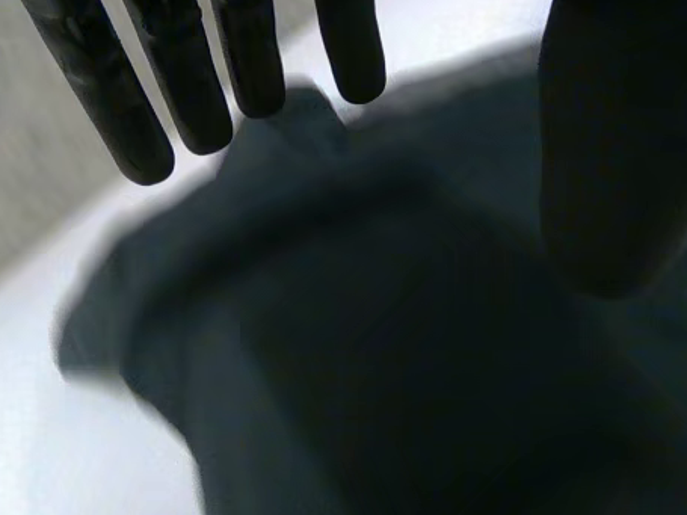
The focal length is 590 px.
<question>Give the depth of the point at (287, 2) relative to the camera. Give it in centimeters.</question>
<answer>74.3 cm</answer>
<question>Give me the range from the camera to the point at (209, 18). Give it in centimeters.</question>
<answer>70.8 cm</answer>
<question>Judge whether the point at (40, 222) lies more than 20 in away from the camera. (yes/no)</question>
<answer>yes</answer>
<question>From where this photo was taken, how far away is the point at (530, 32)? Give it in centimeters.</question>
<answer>40.7 cm</answer>
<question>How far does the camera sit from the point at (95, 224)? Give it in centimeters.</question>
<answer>65.3 cm</answer>
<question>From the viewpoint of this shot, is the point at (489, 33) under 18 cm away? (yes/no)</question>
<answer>no</answer>
